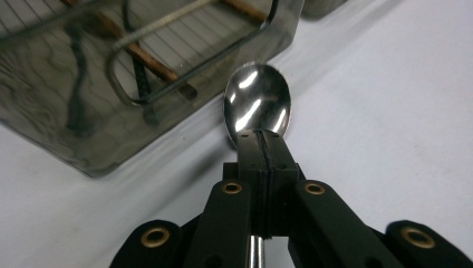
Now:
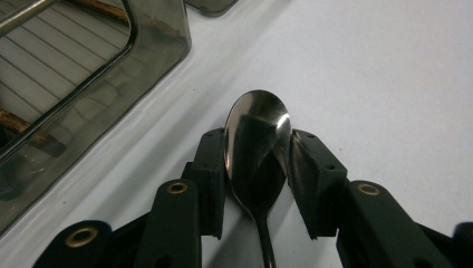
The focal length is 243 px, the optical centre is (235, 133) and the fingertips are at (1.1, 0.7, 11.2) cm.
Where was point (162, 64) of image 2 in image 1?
[272, 49]
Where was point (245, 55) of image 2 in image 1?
[336, 55]
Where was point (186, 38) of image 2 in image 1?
[291, 34]
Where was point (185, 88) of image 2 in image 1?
[285, 72]
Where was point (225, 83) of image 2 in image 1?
[318, 74]
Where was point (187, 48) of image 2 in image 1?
[290, 42]
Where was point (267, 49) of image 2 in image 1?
[356, 54]
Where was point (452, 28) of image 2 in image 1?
out of view
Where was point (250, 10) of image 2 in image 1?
[343, 20]
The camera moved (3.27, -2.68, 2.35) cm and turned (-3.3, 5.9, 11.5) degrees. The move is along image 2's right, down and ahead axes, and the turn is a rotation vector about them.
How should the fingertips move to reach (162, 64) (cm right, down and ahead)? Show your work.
Match in image 1: (272, 49)
Lens distortion: small
Corrected for the turn = (272, 49) rotated by (3.3, -5.9, -11.5) degrees = (228, 30)
Parallax in x = 228 - 162 = 66 px
Pixels from centre = 228 - 235 = -7 px
Depth = (focal length * move right - pixels from centre * move ahead) / parallax = (243 * 3.27 - (-7) * 2.35) / 66 = (794.61 - (-16.45)) / 66 = 811.06 / 66 = 12.3 cm
Right of the camera = (x - centre x) * depth / focal length = (162 - 235) * 12.3 / 243 = -3.7 cm
Down from the camera = (y - centre y) * depth / focal length = (64 - 133) * 12.3 / 243 = -3.5 cm
Offset = (right, down, depth) - fingertips = (-3.7, -3.5, 12.3) - (1.1, 0.7, 11.2) = (-4.8, -4.2, 1.1) cm
Between the fingers? no
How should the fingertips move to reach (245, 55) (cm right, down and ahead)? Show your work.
Match in image 1: (336, 55)
Lens distortion: small
Corrected for the turn = (336, 55) rotated by (3.3, -5.9, -11.5) degrees = (291, 26)
Parallax in x = 291 - 245 = 46 px
Pixels from centre = 291 - 235 = 56 px
Depth = (focal length * move right - pixels from centre * move ahead) / parallax = (243 * 3.27 - 56 * 2.35) / 46 = (794.61 - 131.6) / 46 = 663.01 / 46 = 14.4 cm
Right of the camera = (x - centre x) * depth / focal length = (245 - 235) * 14.4 / 243 = 0.6 cm
Down from the camera = (y - centre y) * depth / focal length = (55 - 133) * 14.4 / 243 = -4.6 cm
Offset = (right, down, depth) - fingertips = (0.6, -4.6, 14.4) - (1.1, 0.7, 11.2) = (-0.5, -5.3, 3.2) cm
Between the fingers? no
